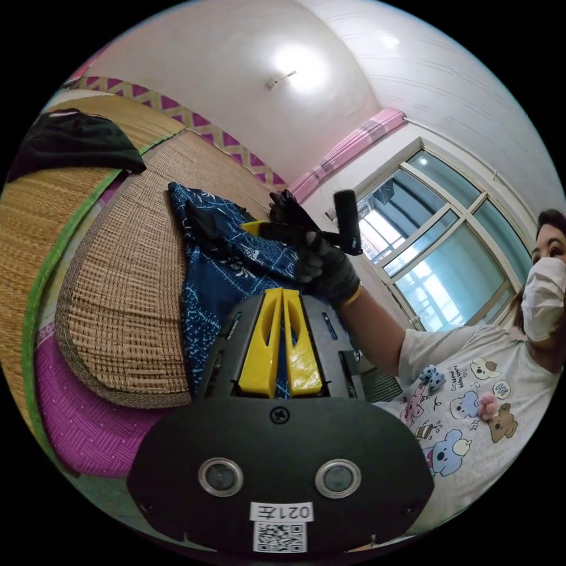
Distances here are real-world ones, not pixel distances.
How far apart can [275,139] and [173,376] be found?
7.875ft

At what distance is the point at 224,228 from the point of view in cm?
39.6

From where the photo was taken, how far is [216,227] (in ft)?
1.170

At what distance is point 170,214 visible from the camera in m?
0.287

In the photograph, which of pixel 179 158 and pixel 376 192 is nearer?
pixel 179 158

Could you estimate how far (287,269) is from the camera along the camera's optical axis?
1.682 ft

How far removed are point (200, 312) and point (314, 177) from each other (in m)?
2.426

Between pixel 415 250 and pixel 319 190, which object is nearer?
pixel 415 250

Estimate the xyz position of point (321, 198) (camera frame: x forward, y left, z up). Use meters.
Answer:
(2.064, -0.508, 1.233)

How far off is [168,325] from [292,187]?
97.25 inches

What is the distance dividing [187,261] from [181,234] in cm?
7.6

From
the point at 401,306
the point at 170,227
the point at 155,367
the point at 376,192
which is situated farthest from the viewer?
the point at 376,192

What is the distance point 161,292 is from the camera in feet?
0.620

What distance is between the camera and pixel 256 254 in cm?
42.8

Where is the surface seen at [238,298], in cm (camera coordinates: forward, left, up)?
(28.3, 8.1, -1.8)

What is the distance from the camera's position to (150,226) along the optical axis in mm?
227

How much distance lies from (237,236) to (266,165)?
206.4 centimetres

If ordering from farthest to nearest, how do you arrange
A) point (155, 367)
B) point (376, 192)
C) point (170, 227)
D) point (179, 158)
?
1. point (376, 192)
2. point (179, 158)
3. point (170, 227)
4. point (155, 367)

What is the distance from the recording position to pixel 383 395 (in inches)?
45.13

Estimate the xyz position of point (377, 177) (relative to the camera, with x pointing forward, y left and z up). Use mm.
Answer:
(1740, -1242, 1481)

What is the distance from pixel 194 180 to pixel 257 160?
179.6 centimetres

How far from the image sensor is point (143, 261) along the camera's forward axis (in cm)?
18.7
